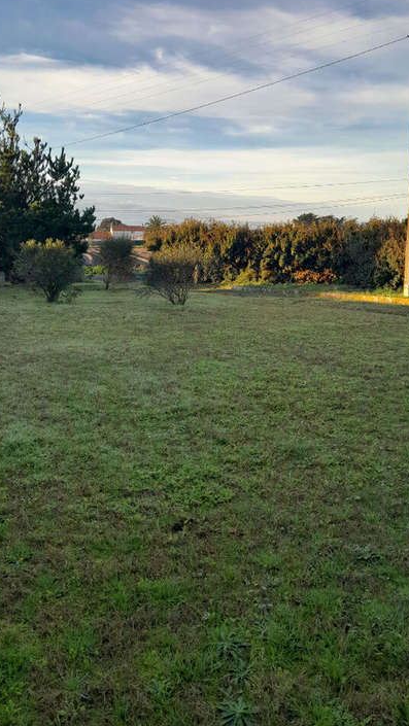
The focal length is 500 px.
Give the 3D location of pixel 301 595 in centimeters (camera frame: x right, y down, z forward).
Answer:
(52, 125, 276)

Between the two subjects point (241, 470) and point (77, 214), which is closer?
point (241, 470)

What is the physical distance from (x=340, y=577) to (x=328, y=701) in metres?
0.84

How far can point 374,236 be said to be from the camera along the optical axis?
2153 cm

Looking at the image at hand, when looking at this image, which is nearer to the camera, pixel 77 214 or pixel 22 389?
pixel 22 389

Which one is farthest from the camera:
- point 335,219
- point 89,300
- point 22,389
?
point 335,219

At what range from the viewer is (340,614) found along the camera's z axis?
8.64 ft

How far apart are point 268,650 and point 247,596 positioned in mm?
374

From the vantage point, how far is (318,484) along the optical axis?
4044 millimetres

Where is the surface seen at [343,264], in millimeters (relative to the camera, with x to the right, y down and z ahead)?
(6435, -4589, 23192)

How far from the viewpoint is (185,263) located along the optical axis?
1561cm

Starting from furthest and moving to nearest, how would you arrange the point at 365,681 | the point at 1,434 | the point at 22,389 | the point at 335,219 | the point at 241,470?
the point at 335,219 → the point at 22,389 → the point at 1,434 → the point at 241,470 → the point at 365,681

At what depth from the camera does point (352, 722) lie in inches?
81.0

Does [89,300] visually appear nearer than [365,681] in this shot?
No

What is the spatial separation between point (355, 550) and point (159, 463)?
1827 millimetres

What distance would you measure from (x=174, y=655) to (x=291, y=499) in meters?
1.67

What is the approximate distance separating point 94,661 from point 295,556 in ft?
4.32

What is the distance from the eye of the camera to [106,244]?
2231 cm

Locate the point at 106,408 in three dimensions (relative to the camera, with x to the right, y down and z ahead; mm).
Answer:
(-1137, 523, 5856)

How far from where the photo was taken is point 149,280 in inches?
631

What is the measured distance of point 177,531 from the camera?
343 centimetres

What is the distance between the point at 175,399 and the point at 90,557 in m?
3.20

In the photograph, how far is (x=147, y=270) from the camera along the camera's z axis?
52.6ft
